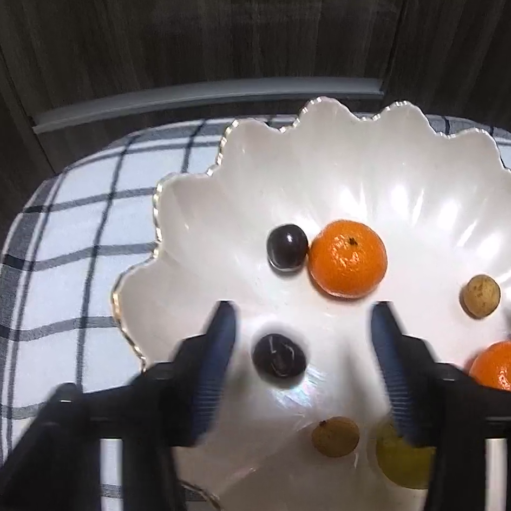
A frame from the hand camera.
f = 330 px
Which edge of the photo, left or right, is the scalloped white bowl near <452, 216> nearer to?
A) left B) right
B)
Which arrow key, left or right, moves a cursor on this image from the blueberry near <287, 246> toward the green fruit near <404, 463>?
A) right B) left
A)
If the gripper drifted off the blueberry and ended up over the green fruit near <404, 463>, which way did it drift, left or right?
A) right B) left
A)
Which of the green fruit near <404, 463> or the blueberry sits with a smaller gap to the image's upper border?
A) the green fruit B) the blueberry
B)
